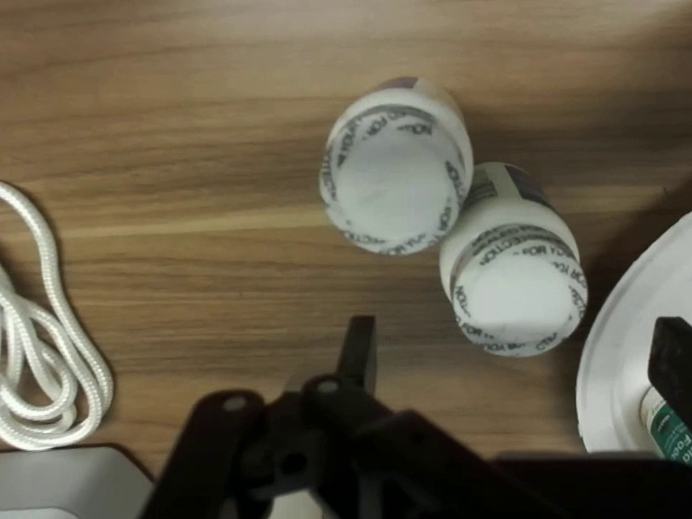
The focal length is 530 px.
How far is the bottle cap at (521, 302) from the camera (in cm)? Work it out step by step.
True size ≈ 4.1 cm
Edges: (500, 225), (536, 354)
Size in the image = √((536 − 500)² + (354 − 225)²) = 134 px
Depth = focal length × true size / size in the image = 530 × 4.1 / 134 = 16.2 cm
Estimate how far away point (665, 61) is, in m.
0.205
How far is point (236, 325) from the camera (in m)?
0.258
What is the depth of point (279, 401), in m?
0.119
